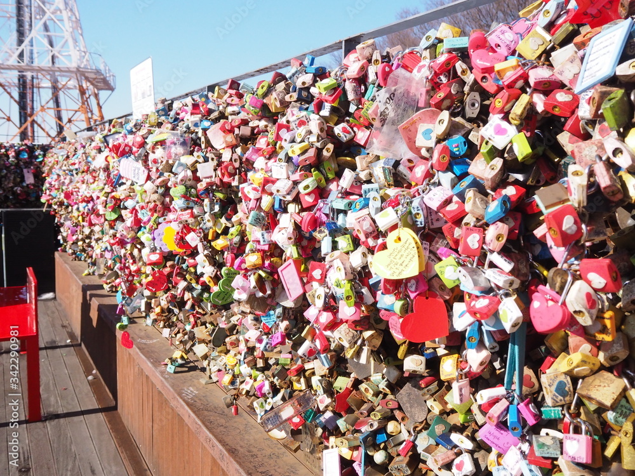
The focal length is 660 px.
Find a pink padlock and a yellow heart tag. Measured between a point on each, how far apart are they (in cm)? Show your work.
Pink padlock: pixel (549, 310), depth ≈ 78.1 cm
Yellow heart tag: pixel (400, 256), depth ≈ 94.4 cm
Offset across the image ≈ 16.6 cm
Depth offset = 94.4 − 78.1 = 16.3 cm
Straight-line distance = √(offset across the image² + depth offset²) = √(16.6² + 16.3²) = 23.3 cm
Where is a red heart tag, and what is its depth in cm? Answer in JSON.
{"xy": [426, 319], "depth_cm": 95.7}
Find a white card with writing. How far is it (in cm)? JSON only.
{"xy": [602, 56], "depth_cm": 73.0}
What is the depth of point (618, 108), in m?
0.710
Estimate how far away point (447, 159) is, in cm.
90.5
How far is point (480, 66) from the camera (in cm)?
86.8
